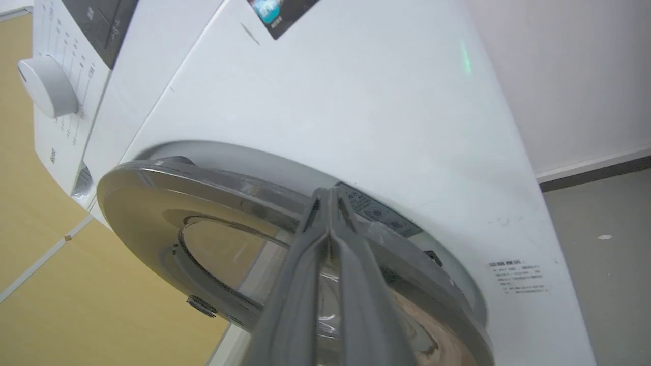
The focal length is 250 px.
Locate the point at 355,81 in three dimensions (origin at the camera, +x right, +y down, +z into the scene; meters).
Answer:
(0.016, -0.048, 0.123)

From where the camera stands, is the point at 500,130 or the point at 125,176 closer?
the point at 500,130

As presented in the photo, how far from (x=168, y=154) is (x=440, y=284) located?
9.23 inches

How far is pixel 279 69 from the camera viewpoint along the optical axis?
13.4 cm

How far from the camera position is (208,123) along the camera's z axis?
181 millimetres

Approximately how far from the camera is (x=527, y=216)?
0.141 metres

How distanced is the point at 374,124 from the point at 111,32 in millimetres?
182

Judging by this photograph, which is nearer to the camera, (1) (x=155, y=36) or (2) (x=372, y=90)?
(2) (x=372, y=90)

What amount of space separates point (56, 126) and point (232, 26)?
12.39 inches

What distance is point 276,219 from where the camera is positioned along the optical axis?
5.46 inches

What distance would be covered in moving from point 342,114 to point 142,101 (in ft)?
0.537

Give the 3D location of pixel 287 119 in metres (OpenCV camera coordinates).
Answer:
(-0.022, -0.037, 0.154)

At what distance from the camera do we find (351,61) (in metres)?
0.118

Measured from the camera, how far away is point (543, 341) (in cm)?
22.3

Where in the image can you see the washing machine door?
(203, 244)

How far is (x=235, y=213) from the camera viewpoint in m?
0.153

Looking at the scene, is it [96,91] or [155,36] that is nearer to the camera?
[155,36]

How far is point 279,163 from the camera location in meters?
0.180
